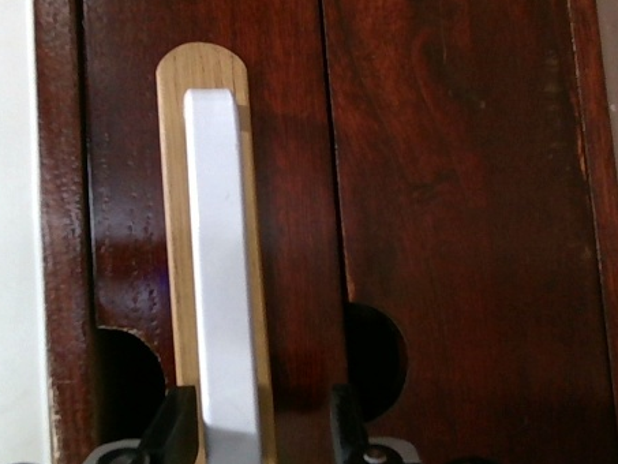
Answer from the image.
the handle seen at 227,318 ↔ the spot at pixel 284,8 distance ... 10.8 centimeters
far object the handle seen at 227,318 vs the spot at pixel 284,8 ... The spot at pixel 284,8
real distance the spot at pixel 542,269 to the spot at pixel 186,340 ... 12.9 centimeters
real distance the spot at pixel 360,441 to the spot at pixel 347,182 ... 8.7 centimeters
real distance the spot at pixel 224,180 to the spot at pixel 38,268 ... 6.9 centimeters
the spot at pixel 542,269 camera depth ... 19.5 centimeters
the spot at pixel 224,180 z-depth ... 14.1 centimeters
